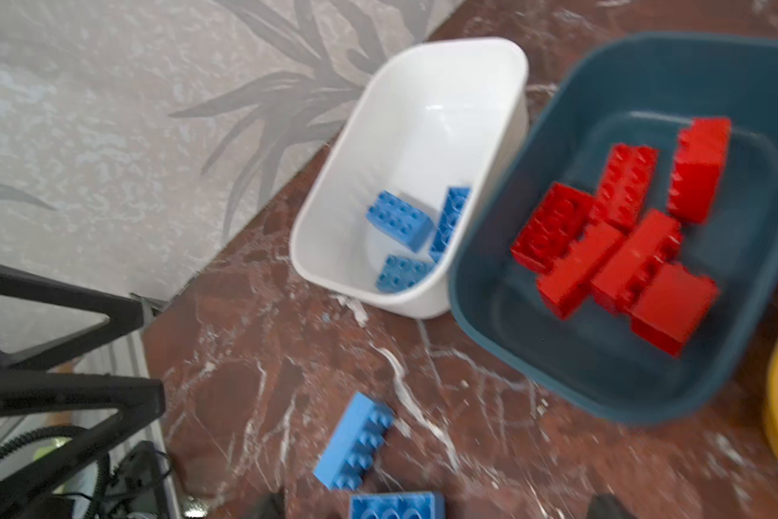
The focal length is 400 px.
From the camera's view, to reach the dark teal tub at pixel (648, 82), which way must the white tub at pixel (434, 132) travel horizontally?
Answer: Right.
Given that the red lego at pixel (703, 141) won't move, must the white tub at pixel (434, 132) go left or right to reach it?
Answer: Right.
Tell me whether the red lego at pixel (703, 141) has to head closer to the camera or farther from the camera to reach the white tub at pixel (434, 132).
Answer: Farther.
